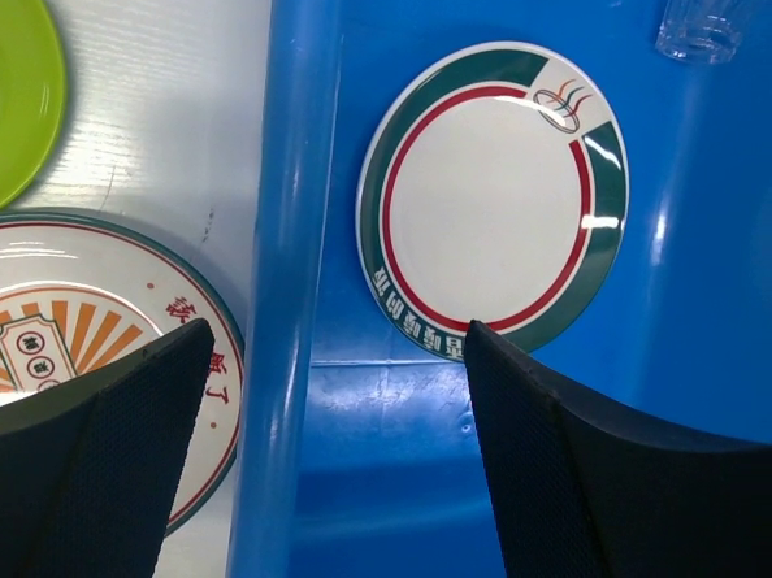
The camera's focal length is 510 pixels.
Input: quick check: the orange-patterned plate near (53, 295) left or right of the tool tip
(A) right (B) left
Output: (B) left
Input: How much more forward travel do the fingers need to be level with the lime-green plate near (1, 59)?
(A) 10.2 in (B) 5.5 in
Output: (B) 5.5 in
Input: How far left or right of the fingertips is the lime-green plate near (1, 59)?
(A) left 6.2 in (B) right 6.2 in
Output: (A) left 6.2 in
